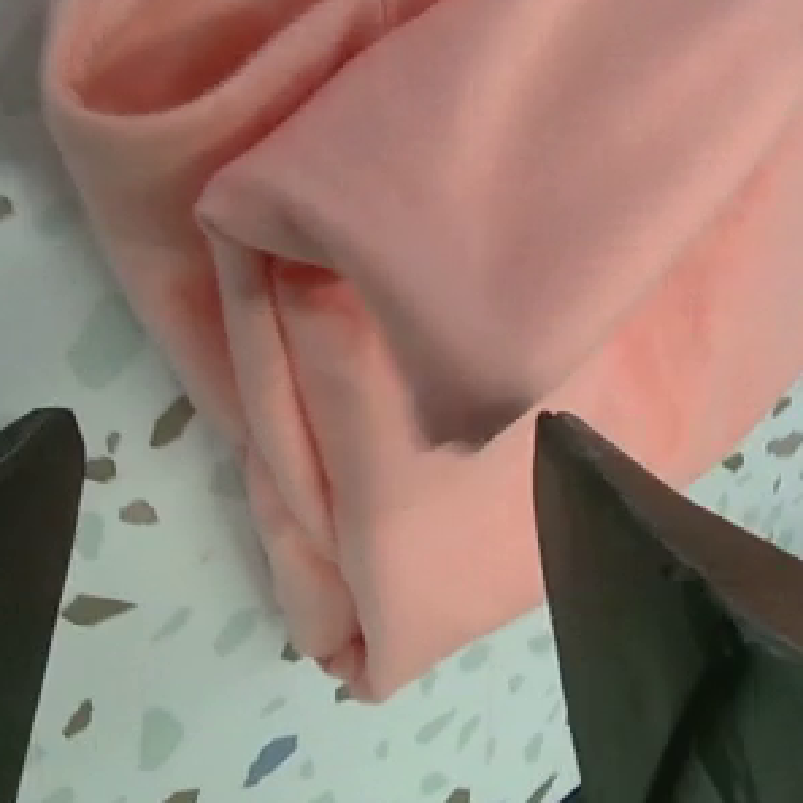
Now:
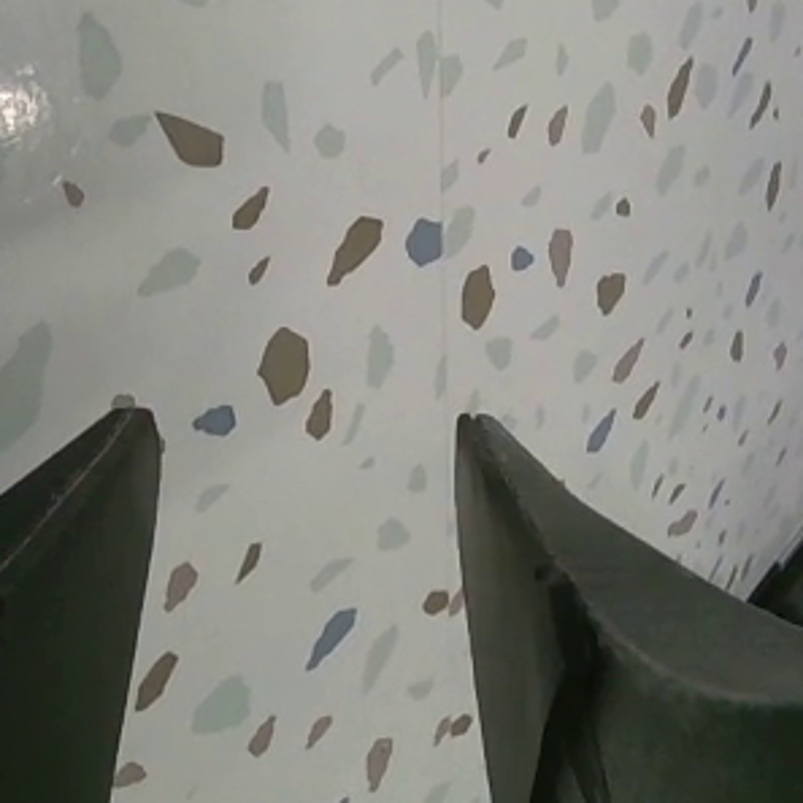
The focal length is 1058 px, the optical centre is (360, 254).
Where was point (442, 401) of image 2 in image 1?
hidden
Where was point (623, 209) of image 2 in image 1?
hidden
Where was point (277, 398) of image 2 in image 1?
hidden
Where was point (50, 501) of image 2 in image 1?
on the gripper
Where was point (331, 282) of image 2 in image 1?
hidden
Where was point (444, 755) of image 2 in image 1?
hidden
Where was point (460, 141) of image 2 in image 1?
out of view
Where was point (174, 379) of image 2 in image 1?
hidden
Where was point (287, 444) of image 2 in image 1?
hidden
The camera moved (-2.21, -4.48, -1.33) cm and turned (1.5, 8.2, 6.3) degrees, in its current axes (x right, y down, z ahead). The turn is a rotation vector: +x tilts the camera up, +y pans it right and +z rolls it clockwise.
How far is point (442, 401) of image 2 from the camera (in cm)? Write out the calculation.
In image 1: hidden, so can't triangulate
Estimated depth ≈ 28.4 cm
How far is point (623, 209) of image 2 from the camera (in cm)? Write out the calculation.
In image 1: hidden, so can't triangulate
Estimated depth ≈ 33.2 cm
